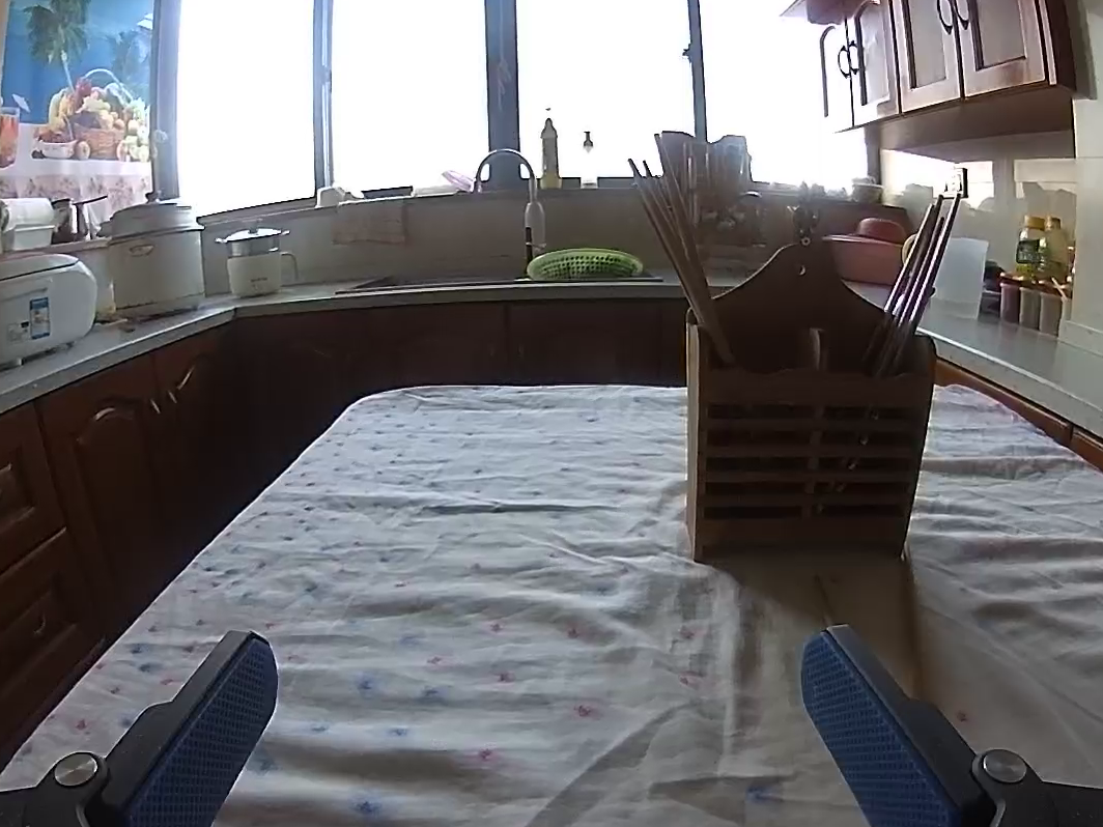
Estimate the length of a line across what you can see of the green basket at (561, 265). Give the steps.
Real size ≈ 28.5 cm
Opposite edges: (527, 266), (640, 261)
Size in the image = √((640 − 527)² + (266 − 261)²) = 113 px
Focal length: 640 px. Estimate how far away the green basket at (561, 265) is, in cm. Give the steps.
Depth = focal length × real size / size in the image = 640 × 28.5 / 113 = 161.4 cm
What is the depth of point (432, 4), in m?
1.837
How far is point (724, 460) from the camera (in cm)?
35.7
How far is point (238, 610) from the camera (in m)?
0.328
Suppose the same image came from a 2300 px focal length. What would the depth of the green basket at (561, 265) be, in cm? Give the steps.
Depth = focal length × real size / size in the image = 2300 × 28.5 / 113 = 580.1 cm
